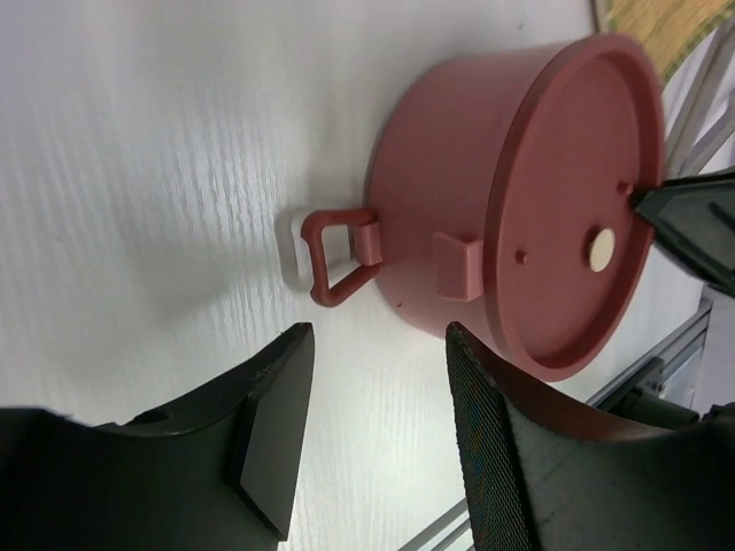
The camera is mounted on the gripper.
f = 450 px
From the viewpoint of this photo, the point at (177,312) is 152 millimeters away.
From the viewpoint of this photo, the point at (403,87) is 194 millimeters away.
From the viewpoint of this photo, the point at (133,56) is 128 millimeters away.
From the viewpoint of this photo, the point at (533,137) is 149 millimeters away.
